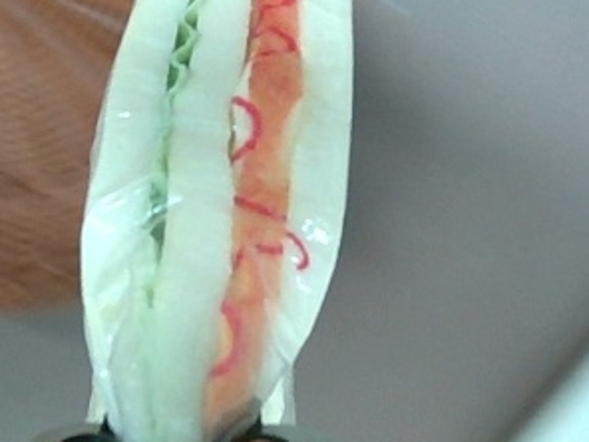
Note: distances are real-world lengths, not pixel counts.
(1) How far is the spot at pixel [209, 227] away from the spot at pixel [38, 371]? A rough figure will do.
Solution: about 264 mm
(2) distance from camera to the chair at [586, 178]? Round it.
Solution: I can't find the chair in this picture.
